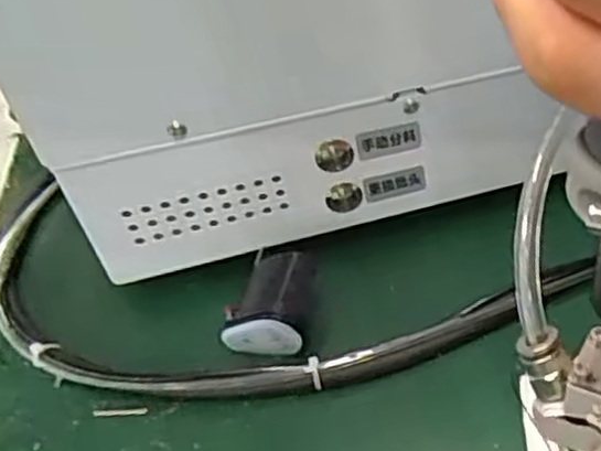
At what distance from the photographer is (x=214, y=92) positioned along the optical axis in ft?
1.118

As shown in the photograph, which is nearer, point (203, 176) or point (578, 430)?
point (578, 430)

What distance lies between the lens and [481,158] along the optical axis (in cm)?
37.7

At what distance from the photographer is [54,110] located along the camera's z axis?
0.335m

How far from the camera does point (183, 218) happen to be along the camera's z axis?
14.92 inches

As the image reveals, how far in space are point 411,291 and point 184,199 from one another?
11.1cm

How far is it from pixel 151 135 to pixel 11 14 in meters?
0.065

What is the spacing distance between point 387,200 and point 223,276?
9.0cm

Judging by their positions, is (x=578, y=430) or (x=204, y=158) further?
(x=204, y=158)

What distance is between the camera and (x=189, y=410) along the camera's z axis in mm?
348

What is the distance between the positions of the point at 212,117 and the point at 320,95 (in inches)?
1.78

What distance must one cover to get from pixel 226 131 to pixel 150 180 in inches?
1.54

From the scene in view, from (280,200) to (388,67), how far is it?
8.1 centimetres

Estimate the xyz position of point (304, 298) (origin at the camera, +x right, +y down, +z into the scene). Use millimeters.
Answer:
(4, 34, 372)

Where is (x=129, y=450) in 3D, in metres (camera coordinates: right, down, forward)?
(-0.064, 0.091, 0.343)

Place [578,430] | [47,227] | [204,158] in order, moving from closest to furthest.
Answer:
[578,430]
[204,158]
[47,227]

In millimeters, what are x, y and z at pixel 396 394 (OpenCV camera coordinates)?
(41, 72, 330)

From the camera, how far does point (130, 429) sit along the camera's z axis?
350 millimetres

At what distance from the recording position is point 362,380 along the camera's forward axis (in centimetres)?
33.8

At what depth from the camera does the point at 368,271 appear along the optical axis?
0.381 m

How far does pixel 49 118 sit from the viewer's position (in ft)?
1.104

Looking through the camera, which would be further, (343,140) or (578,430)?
(343,140)

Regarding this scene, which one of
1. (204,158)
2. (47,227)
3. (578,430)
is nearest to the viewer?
(578,430)
